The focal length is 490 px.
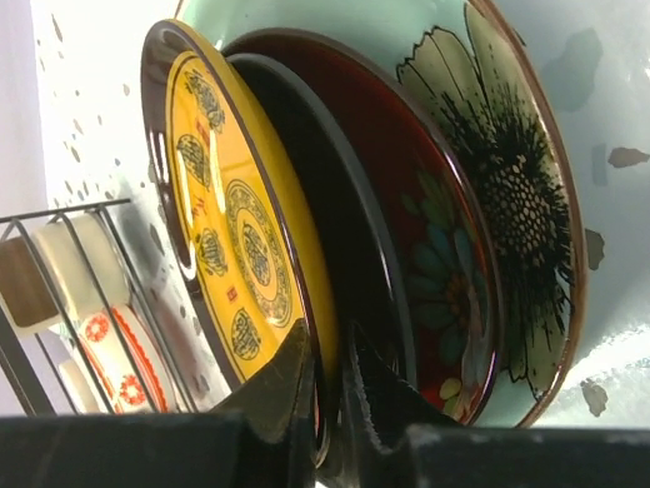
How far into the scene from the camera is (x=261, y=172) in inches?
4.43

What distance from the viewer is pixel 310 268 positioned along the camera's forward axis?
109mm

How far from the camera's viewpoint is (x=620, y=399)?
0.137 metres

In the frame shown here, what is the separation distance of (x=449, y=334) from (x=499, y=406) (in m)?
0.035

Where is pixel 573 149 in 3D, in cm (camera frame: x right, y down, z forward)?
(6.3, -2.4, 12.4)

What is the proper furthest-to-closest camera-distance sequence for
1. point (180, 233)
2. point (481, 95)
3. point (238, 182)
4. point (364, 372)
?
point (180, 233)
point (238, 182)
point (481, 95)
point (364, 372)

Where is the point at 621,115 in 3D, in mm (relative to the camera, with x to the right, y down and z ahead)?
(69, -30, 114)

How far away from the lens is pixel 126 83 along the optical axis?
305 millimetres

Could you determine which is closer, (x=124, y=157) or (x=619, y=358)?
(x=619, y=358)

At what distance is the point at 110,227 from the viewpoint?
1.160 ft

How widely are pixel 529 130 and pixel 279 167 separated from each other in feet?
0.182

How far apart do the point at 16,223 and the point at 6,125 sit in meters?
0.232

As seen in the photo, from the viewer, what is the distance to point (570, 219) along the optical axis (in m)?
0.104

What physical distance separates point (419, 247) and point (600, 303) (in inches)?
2.17

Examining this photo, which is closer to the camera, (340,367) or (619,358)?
(340,367)

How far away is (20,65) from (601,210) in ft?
1.613

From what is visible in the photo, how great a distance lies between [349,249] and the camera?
0.121 meters

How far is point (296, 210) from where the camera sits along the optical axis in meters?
0.110

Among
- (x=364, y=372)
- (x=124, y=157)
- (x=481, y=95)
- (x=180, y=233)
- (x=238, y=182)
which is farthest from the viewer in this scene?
(x=124, y=157)

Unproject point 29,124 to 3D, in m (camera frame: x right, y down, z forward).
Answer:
(-0.295, -0.119, 0.500)

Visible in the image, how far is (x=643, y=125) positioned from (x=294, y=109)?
0.271ft

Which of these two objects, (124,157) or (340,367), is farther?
(124,157)

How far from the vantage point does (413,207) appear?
0.400 ft
